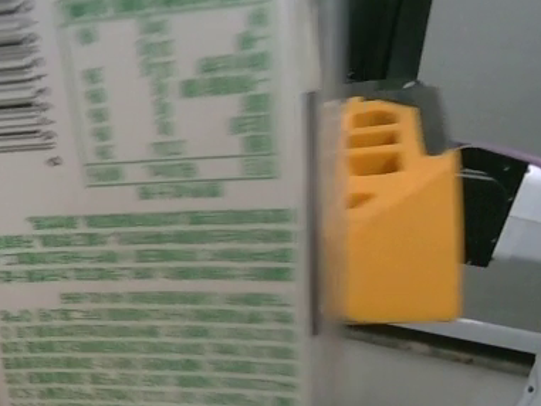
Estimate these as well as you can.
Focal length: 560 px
Query: quick check: the surface at (469, 112) or the surface at (422, 259) closer to cam?
Result: the surface at (422, 259)
Query: Determine whether the surface at (406, 347) is positioned farther from the camera than the surface at (371, 179).
Result: yes
Query: Depth estimate for the surface at (510, 339), please. [inches] A rough figure will do. Don't use digits.
Result: thirty inches
Query: Is the surface at (421, 180) at less than 1.9 inches from the camera?
Result: no
Query: How long would a straight line from the surface at (406, 347) to the surface at (371, 179) be (inches)? A rough figure will do. Don't use digits.
Result: twenty-nine inches
